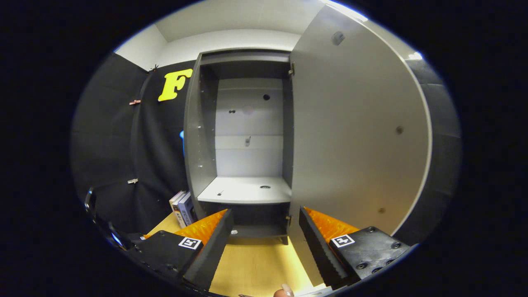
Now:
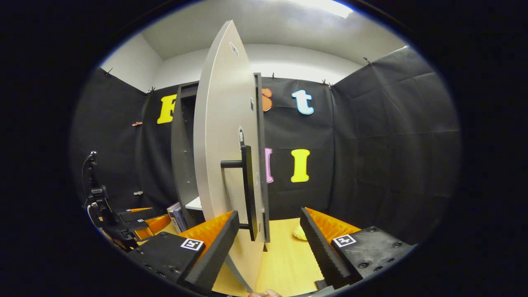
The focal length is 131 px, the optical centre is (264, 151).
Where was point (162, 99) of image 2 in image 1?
[166, 75]
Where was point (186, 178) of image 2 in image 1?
[198, 162]
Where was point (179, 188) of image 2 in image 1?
[191, 175]
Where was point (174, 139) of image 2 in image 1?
[188, 113]
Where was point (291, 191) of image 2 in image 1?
hidden
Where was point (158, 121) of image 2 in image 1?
[159, 98]
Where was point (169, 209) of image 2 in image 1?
[172, 201]
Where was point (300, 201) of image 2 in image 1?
hidden
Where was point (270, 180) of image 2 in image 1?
hidden
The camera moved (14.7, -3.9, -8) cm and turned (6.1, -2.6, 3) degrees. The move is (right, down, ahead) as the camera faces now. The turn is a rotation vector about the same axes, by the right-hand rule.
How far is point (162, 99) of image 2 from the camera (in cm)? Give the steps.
In image 1: (166, 75)
Lens distortion: too large to triangulate
Estimated depth ≈ 90.1 cm
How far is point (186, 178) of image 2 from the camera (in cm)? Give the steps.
In image 1: (198, 162)
Lens distortion: too large to triangulate
Estimated depth ≈ 52.8 cm
